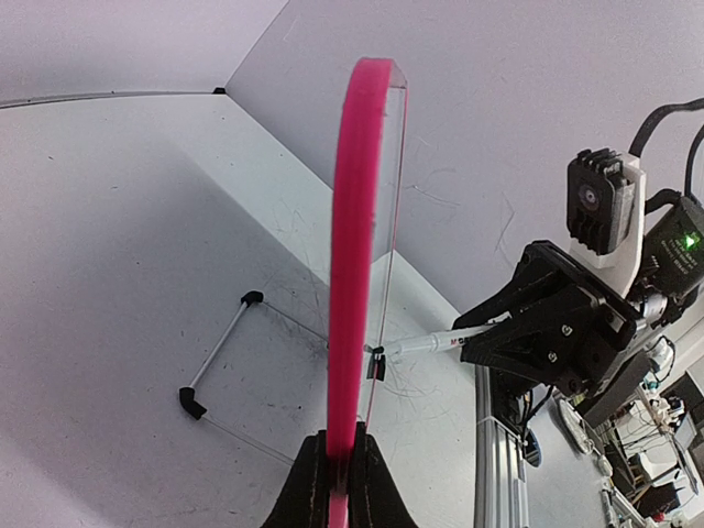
Q1. What distance separates the spot at <249, 117> from the camera? Reply in plain English.
A1. The depth is 0.698 m.

Q2. What distance separates the marker at <440, 342> from the camera? Reply in plain English.
A2. The depth is 0.187 m.

Q3. What distance separates the spot at <86, 338> from the camera? Reply in plain English.
A3. The depth is 0.218 m.

Q4. What distance separates the spot at <68, 375> from the camera? Reply in plain English.
A4. The depth is 0.192 m.

Q5. What distance separates the spot at <68, 413> from the camera? Reply in plain English.
A5. The depth is 0.176 m.

Q6. What distance separates the spot at <452, 84> from the camera? Reply in plain English.
A6. The depth is 0.614 m.

Q7. What's the distance between the spot at <399, 295> and the marker at <440, 342>? Reply in plain English.
A7. Just about 0.420 m.

